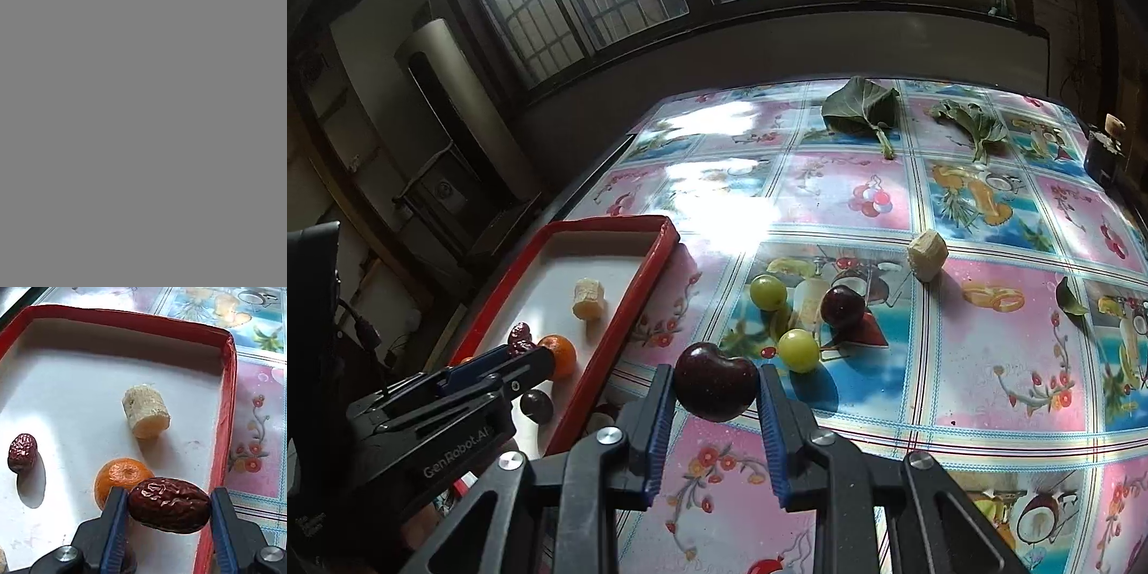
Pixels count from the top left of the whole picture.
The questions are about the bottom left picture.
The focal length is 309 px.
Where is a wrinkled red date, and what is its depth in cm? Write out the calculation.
Position in the image: (170, 505)
Opposite edges: (167, 532), (172, 478)
Span in the image = √((172 - 167)² + (532 - 478)²) = 54 px
Real span ≈ 2.1 cm
Depth = focal length · real span / span in the image = 309 · 2.1 / 54 = 12.0 cm
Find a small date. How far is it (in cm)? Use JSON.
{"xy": [22, 452], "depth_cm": 18.5}
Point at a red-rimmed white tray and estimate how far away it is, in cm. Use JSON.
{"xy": [225, 399], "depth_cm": 22.0}
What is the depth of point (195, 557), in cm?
16.9
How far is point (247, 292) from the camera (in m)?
0.349
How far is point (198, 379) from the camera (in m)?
0.253
